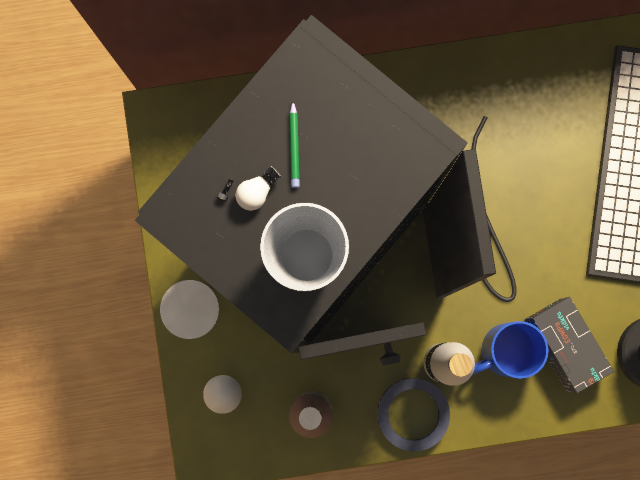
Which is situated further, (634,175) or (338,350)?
(634,175)

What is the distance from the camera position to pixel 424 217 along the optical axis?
5.573 ft

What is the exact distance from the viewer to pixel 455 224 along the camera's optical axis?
4.404 ft

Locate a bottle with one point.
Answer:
(449,363)

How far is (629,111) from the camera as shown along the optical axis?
1.708 meters

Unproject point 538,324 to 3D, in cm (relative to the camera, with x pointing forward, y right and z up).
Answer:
(162.0, 31.6, -12.2)

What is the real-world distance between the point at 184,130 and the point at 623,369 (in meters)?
0.757

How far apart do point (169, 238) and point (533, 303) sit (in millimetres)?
713

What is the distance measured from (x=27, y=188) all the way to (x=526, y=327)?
1230 mm

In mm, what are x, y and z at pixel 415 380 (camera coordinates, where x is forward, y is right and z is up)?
(1664, 142, -209)

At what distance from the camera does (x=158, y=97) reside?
1.734 metres

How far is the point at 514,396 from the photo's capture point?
168.5cm

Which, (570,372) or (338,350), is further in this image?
(570,372)

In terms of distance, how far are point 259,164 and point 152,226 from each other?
13.1 centimetres

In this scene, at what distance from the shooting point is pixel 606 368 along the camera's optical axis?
1612 millimetres

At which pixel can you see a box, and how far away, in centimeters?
[571,346], 161.6 centimeters

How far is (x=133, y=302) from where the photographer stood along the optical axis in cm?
237.9

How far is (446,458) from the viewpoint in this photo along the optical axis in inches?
92.16

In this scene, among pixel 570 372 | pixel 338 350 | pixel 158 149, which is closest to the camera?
pixel 338 350
